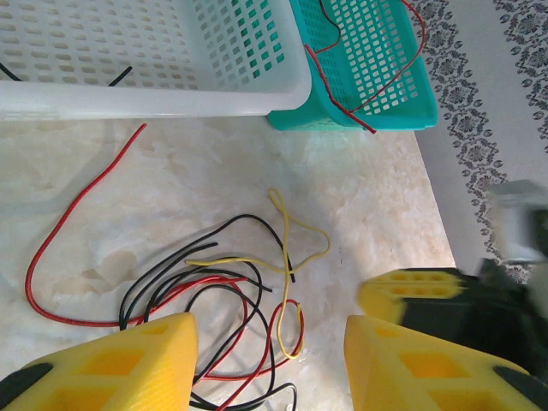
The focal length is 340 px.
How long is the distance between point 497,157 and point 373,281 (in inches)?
21.08

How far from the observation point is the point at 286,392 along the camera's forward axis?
32.7 cm

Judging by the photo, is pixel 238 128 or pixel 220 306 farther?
pixel 238 128

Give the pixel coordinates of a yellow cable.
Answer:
(288, 248)

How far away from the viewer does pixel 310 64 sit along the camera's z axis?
0.295 meters

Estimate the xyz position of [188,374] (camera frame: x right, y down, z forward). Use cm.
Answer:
(-2.1, 4.3, 8.7)

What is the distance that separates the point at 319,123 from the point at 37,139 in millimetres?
253

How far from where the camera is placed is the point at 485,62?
0.608 m

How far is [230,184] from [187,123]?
0.072 metres

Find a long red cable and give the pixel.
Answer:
(64, 217)

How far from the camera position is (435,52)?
66.6cm

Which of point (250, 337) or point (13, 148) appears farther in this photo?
point (250, 337)

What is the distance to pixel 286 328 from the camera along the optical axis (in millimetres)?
344

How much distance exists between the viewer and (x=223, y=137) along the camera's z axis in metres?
0.350

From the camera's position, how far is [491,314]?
0.183 meters

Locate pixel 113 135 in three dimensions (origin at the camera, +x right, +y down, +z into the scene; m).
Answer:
(-0.128, -0.060, 0.277)

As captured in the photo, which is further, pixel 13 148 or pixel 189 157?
pixel 189 157

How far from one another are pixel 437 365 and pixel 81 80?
299mm

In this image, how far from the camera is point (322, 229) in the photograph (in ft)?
1.360
